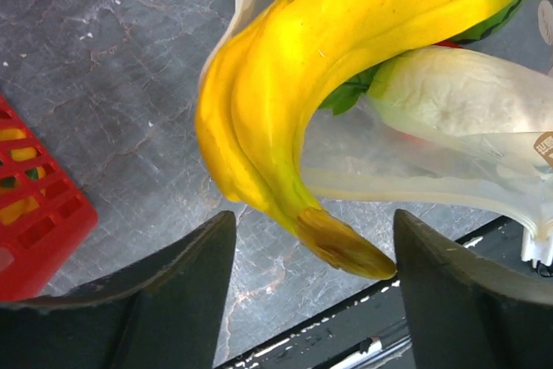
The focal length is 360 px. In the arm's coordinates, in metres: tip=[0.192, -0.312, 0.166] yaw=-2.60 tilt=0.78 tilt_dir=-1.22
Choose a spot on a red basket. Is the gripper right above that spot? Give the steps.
Red basket: pixel (27, 217)
Spot straight below the gripper: (312, 219)
Gap right in the image: about -0.144 m
Gap up in the image: about -0.008 m
Image right, in the arm's axes = (cos(yaw), sin(yaw)) = (cos(-2.60), sin(-2.60)) = (-0.857, -0.516)
Image up, in the arm's axes = (-sin(yaw), cos(yaw)) = (0.516, -0.857)
Move = gap right * image right + gap up * image up = -0.144 * (-0.857, -0.516) + (-0.008) * (0.516, -0.857) = (0.119, 0.081) m
New position = tip + move = (0.192, -0.312) + (0.119, 0.081) = (0.311, -0.231) m
Distance to move = sqrt(0.119^2 + 0.081^2) = 0.144 m
Lined up (within 0.02 m)? 0.144 >= 0.02, so no
